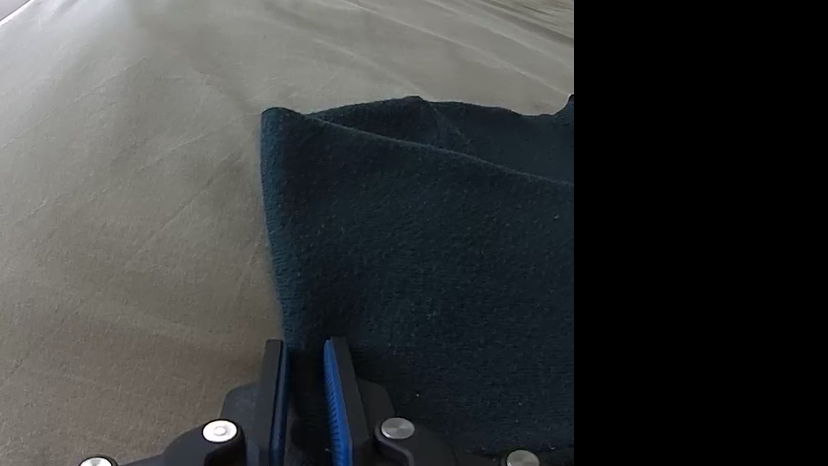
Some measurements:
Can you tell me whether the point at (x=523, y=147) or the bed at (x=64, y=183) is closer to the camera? the bed at (x=64, y=183)
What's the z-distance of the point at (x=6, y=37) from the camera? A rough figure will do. roughly 275 mm
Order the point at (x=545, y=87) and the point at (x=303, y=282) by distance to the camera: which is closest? the point at (x=303, y=282)
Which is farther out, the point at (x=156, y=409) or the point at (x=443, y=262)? the point at (x=443, y=262)
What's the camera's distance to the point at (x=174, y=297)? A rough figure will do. roughly 123 mm
